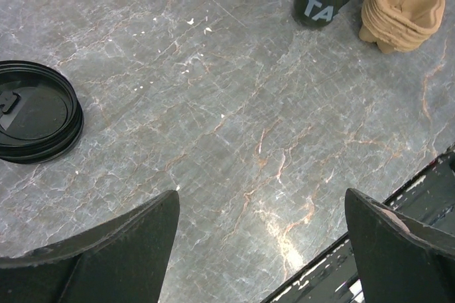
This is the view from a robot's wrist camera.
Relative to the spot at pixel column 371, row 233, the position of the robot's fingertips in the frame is higher.
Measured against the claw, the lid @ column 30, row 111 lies left.
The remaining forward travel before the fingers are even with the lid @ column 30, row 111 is 131mm.
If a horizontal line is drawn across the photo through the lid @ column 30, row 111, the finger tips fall below it.
